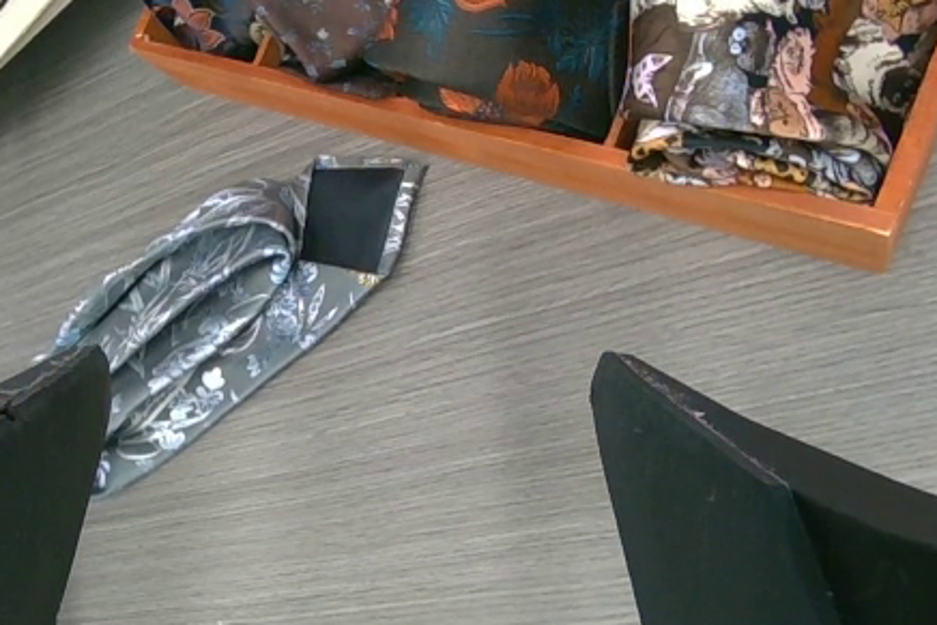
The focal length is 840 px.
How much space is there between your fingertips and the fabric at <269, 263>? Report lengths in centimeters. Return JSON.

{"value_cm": 23.6}

